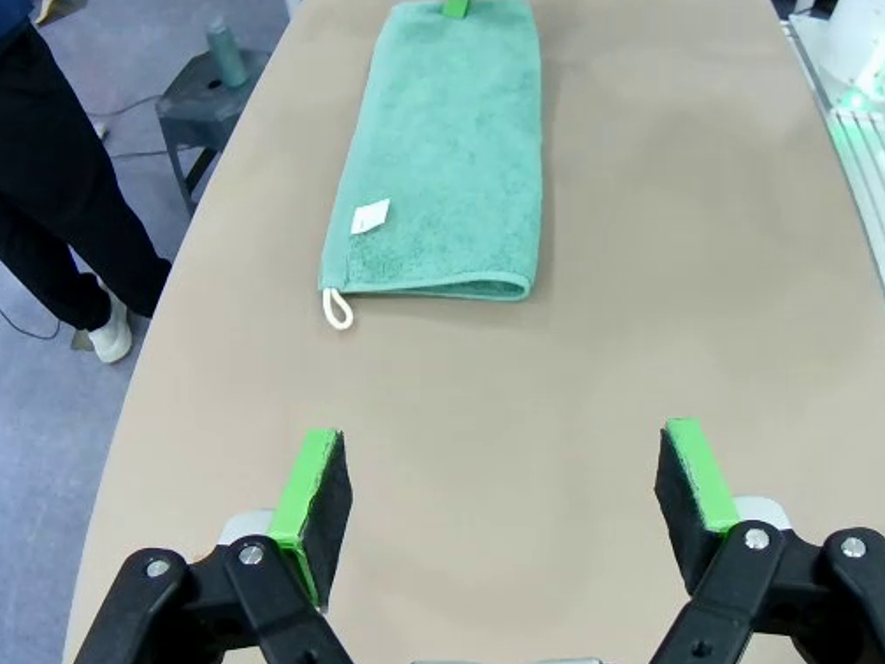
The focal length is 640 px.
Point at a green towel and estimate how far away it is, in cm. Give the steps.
Position in the image: (446, 143)
Edge pixels: (346, 162), (539, 162)
Apparent size = 539 - 346 = 193 px
Actual size ≈ 17.1 cm
Depth = focal length * actual size / apparent size = 640 * 17.1 / 193 = 56.7 cm
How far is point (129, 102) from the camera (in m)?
2.013
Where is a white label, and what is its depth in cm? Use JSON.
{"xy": [369, 216], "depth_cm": 51.5}
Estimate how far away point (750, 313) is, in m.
0.462
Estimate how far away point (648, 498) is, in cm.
38.6
